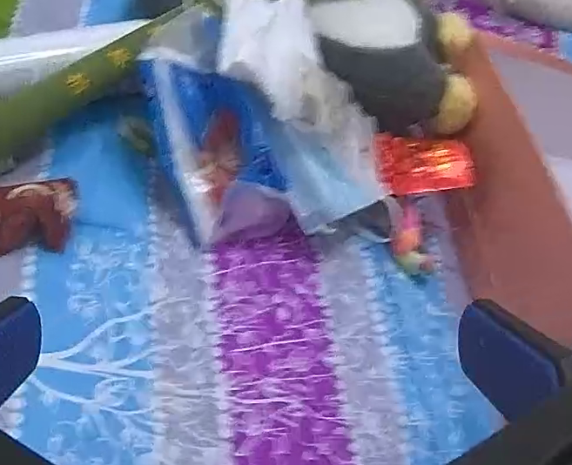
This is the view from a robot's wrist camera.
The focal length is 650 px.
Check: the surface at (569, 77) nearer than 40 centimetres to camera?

nope

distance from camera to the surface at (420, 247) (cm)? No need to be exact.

50 centimetres

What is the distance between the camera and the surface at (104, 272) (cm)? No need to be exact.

41 centimetres

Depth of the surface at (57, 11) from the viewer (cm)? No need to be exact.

54 centimetres

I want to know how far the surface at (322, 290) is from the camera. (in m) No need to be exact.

0.46 metres

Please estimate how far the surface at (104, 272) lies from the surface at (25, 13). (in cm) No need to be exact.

27 centimetres

